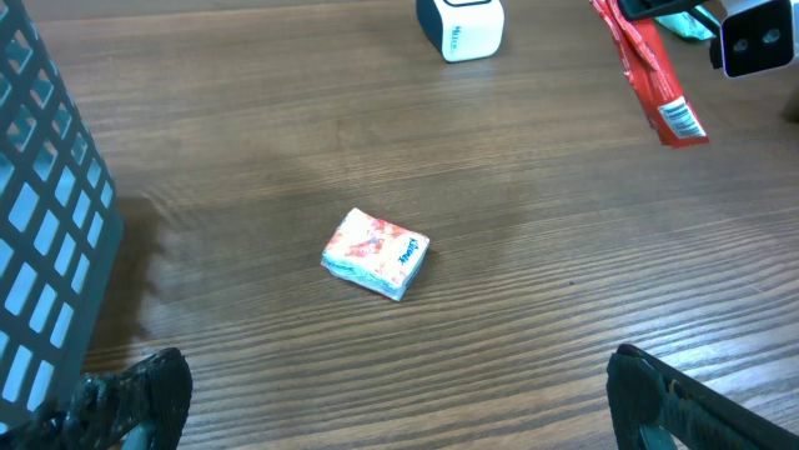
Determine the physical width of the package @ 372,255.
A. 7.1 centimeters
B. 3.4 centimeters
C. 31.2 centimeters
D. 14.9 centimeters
A
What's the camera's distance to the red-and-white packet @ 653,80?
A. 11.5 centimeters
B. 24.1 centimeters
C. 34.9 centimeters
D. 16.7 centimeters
B
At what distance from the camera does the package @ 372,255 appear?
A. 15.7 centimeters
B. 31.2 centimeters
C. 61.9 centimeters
B
